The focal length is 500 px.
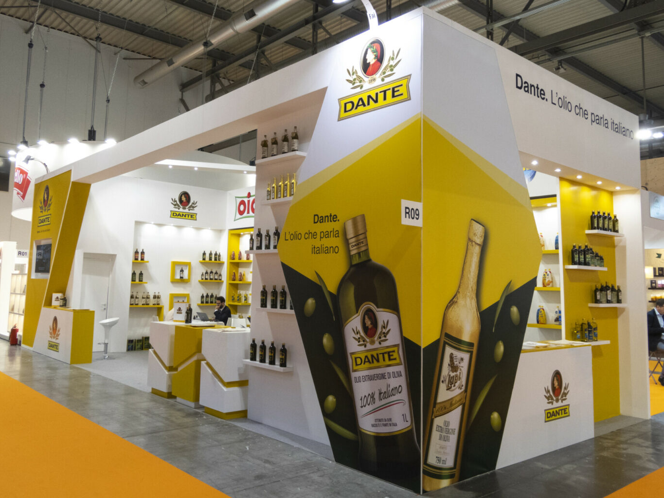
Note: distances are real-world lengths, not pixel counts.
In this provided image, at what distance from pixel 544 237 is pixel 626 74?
22.9 ft

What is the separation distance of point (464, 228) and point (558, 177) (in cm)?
228

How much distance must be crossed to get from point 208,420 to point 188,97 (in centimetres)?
1124

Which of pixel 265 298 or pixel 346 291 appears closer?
pixel 346 291

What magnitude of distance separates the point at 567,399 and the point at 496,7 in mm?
6878

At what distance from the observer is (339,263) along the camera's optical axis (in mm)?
3986

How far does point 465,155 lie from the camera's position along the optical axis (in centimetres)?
378

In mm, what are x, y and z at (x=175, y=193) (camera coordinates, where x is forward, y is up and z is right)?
(10624, 1172, -3285)

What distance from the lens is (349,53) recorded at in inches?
163

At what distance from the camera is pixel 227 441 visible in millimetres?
4316

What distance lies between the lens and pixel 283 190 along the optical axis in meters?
4.87

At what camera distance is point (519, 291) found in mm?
4075

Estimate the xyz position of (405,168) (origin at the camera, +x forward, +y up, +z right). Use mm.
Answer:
(3573, 573, 520)

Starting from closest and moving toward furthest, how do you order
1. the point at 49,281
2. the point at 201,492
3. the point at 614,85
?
the point at 201,492
the point at 49,281
the point at 614,85

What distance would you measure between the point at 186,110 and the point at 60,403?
1004 centimetres

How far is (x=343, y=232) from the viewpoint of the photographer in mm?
3984

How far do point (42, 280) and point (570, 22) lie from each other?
10.8 meters

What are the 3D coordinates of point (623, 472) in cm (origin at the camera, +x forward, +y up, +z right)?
(380, -169, 220)

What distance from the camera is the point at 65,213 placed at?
891 centimetres

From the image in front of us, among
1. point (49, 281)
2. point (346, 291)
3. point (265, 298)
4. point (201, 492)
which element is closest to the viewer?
point (201, 492)

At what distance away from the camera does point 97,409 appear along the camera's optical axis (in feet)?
17.3

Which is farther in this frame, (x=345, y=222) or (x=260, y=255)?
(x=260, y=255)

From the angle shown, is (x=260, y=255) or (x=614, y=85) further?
(x=614, y=85)
